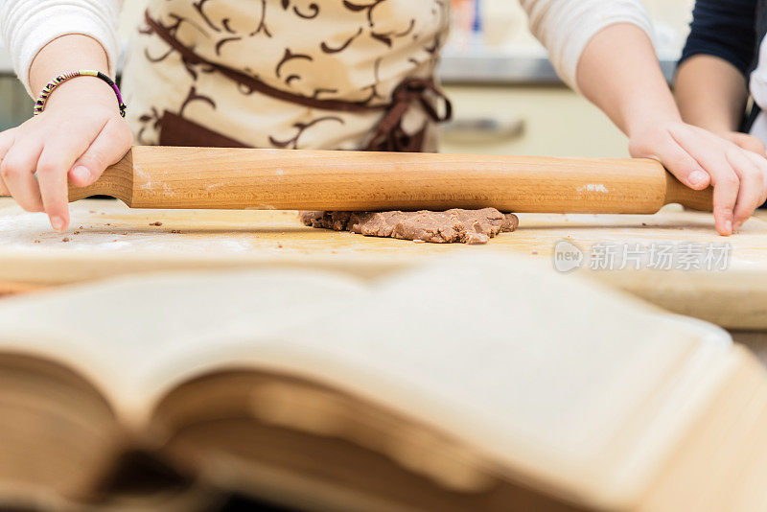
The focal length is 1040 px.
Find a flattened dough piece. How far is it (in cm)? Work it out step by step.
Location: (419, 223)
Edge pixels: (302, 221), (517, 225)
Size in pixels = √((517 - 302)² + (225 - 221)²) = 215 px
True size ≈ 14.1 cm
Depth = focal length × true size / size in pixels = 1040 × 14.1 / 215 = 68.2 cm
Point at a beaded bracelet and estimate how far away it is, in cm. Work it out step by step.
Location: (72, 76)
Edge pixels: (40, 92), (116, 86)
Size in pixels = √((116 - 40)² + (92 - 86)²) = 76 px
True size ≈ 4.9 cm
Depth = focal length × true size / size in pixels = 1040 × 4.9 / 76 = 67.1 cm
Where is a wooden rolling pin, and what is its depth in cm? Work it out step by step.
Location: (385, 179)
Edge pixels: (69, 189), (707, 194)
Size in pixels = √((707 - 69)² + (194 - 189)²) = 638 px
True size ≈ 42.5 cm
Depth = focal length × true size / size in pixels = 1040 × 42.5 / 638 = 69.3 cm
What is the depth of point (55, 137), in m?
0.620
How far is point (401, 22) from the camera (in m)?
0.802
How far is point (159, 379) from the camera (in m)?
0.368
